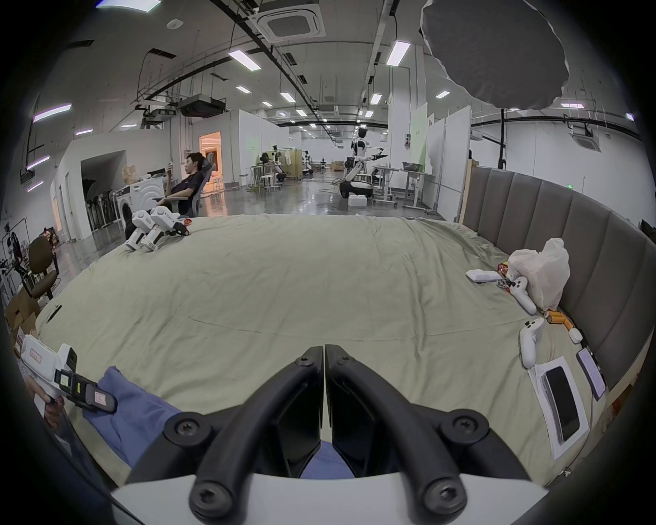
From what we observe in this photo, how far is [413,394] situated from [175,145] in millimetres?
8443

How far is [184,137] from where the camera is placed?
4.814 metres

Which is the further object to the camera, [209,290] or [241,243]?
[241,243]

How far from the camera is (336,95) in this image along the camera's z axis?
209.59 inches

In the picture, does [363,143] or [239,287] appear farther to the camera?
[363,143]

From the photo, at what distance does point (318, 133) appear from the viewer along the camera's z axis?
586.8 centimetres

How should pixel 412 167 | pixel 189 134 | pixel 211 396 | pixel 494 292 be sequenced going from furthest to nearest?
pixel 189 134, pixel 412 167, pixel 494 292, pixel 211 396

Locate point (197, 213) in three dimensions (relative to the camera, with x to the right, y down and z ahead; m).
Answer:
(-1.299, -0.497, 1.610)

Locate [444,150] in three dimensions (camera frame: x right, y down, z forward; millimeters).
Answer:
(1938, -1886, 2513)

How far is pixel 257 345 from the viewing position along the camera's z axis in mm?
291

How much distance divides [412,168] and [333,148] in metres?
3.733

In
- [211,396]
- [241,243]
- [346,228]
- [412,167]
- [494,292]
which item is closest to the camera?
[211,396]

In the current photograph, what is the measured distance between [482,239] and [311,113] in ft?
24.427

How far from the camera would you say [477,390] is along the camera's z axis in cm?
19.8

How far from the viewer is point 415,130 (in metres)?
3.238

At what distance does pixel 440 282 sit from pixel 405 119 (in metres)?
6.049

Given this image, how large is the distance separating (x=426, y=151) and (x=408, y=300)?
12.096 ft

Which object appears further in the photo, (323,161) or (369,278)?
(323,161)

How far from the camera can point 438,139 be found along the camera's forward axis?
8.730 feet

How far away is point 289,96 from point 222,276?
7.675 metres

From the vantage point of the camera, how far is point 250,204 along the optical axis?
3.838 metres

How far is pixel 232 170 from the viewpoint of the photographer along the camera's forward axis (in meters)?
5.691

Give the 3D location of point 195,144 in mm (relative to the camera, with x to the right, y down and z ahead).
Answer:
(-4935, -4410, 5245)
